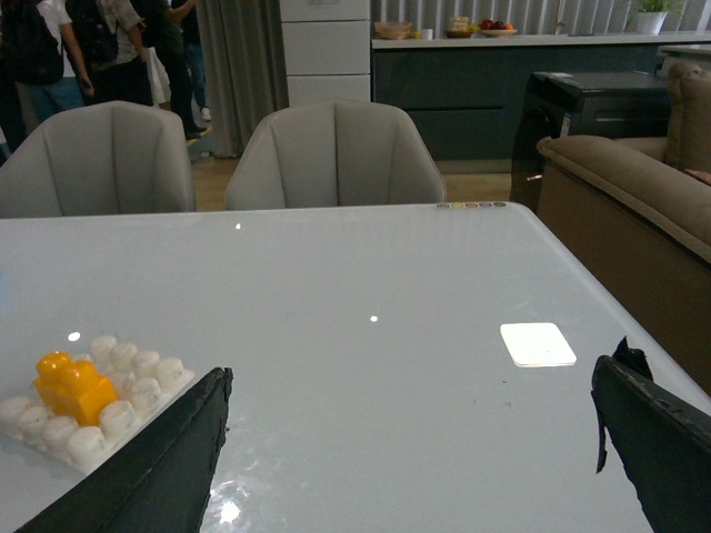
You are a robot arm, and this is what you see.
Query: Looking at the block at (74, 386), how wide is it, in m?
Result: Measured across, the block at (74, 386) comes to 0.070 m.
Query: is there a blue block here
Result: No.
